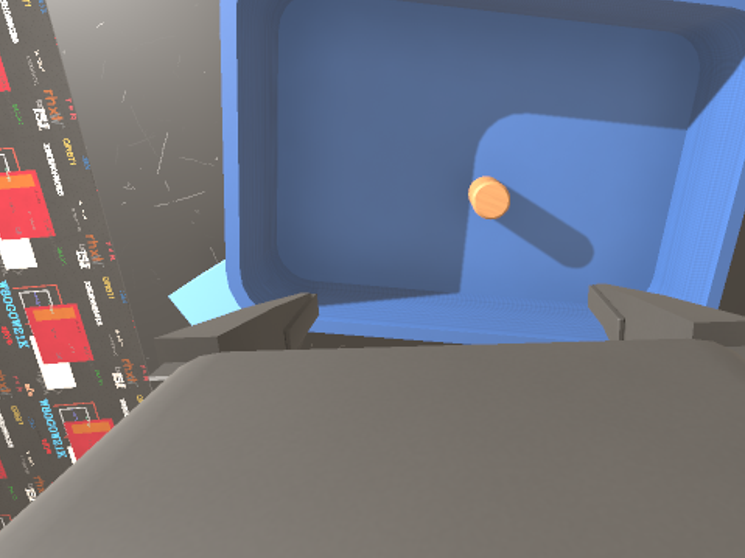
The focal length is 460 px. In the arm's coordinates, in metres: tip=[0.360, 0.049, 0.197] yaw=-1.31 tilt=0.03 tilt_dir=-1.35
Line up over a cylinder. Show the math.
Cylinder: pixel (489, 198)
Where the gripper would land: (442, 213)
Error right in the image: about 0.026 m
Error up in the image: about 0.013 m
Image right, in the arm's axes = (cos(yaw), sin(yaw)) = (cos(-1.31), sin(-1.31)) = (0.258, -0.966)
Image up, in the arm's axes = (-sin(yaw), cos(yaw)) = (0.966, 0.258)
Move = error right * image right + error up * image up = 0.026 * (0.258, -0.966) + 0.013 * (0.966, 0.258) = (0.019, -0.022) m
Target = tip + move = (0.360, 0.049) + (0.019, -0.022) = (0.379, 0.027) m
Distance to move = sqrt(0.019^2 + (-0.022)^2) = 0.029 m
Lined up to begin with (within 0.02 m)? 0.029 >= 0.02, so no
